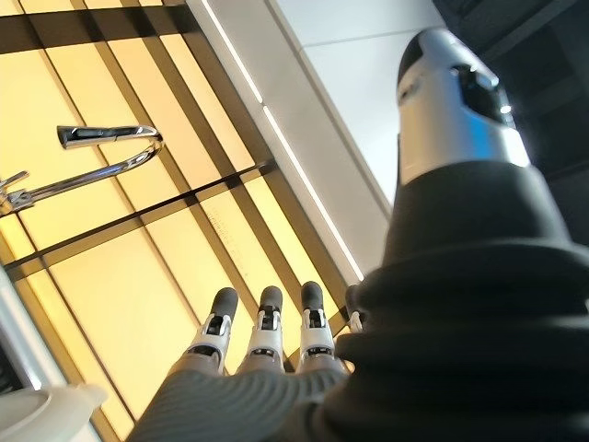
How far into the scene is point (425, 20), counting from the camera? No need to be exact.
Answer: Roughly 100 centimetres.
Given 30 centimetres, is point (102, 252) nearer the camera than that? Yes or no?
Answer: No.
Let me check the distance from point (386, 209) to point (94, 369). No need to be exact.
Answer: Roughly 75 centimetres.
